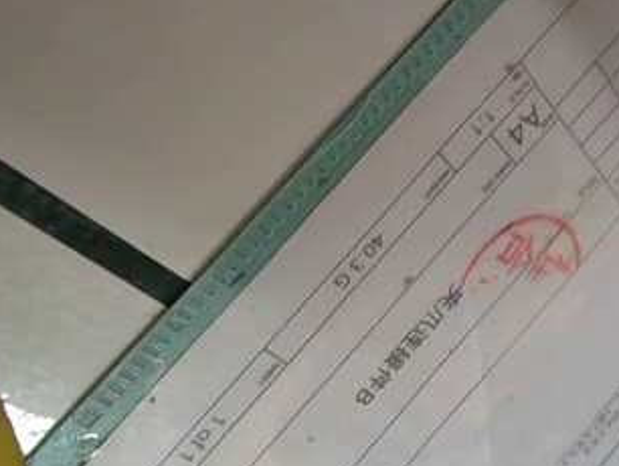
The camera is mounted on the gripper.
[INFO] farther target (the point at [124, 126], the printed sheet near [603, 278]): the printed sheet near [603, 278]
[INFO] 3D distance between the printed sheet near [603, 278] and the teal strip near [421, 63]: 2.3in
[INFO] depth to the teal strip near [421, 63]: 4.0in
